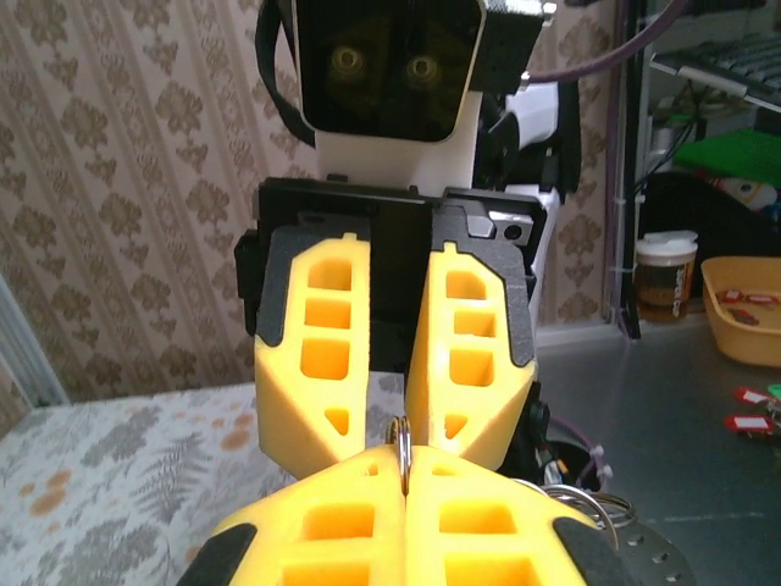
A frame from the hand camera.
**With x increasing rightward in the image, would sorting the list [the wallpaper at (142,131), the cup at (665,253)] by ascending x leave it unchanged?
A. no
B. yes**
B

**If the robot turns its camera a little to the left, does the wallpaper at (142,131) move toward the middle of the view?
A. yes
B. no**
A

